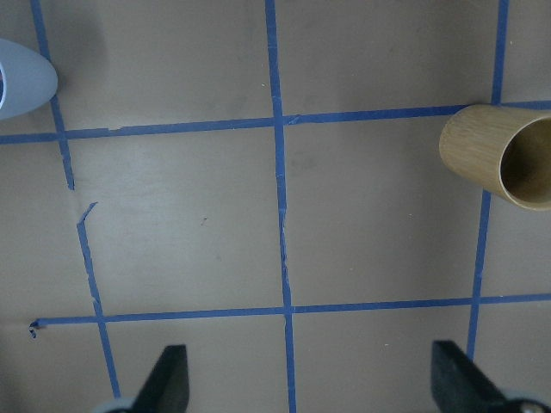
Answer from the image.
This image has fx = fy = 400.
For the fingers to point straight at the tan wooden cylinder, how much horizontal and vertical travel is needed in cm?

Right by 16.8 centimeters, up by 9.2 centimeters

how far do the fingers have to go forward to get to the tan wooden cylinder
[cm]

17.5 centimeters

